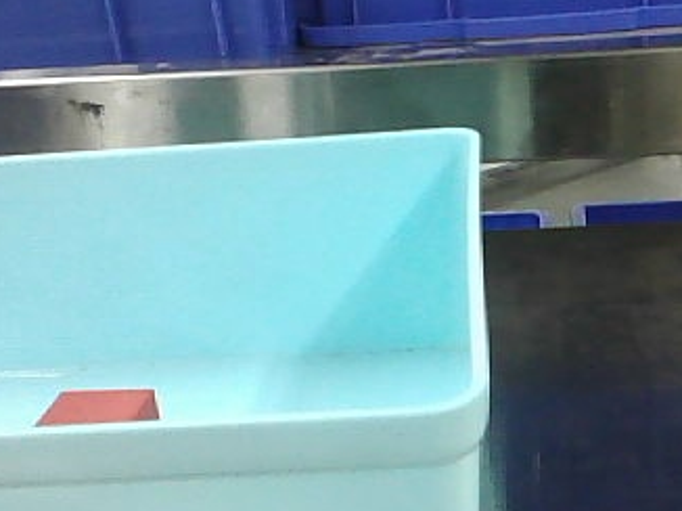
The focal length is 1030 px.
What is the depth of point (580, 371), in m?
0.457
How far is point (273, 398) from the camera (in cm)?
44.1
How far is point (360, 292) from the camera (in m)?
0.466
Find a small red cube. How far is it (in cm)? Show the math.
Location: (76, 405)
Endpoints: (48, 408), (154, 403)
Apparent span = √((154 - 48)² + (408 - 403)²) = 106 px
Actual span ≈ 3.6 cm
Distance = focal length × actual span / apparent span = 1030 × 3.6 / 106 = 35.0 cm
